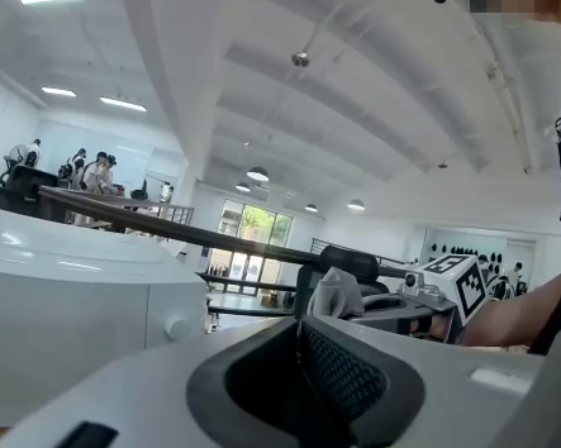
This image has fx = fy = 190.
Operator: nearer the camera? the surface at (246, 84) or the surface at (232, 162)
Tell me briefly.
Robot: The surface at (246, 84), it seems.
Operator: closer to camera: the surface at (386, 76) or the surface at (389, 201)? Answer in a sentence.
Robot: The surface at (386, 76) is nearer the lens.
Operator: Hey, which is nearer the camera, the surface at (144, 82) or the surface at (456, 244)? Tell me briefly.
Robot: The surface at (144, 82), by the look of it.
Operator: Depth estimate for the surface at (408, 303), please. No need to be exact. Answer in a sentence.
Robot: It's 0.2 metres away.
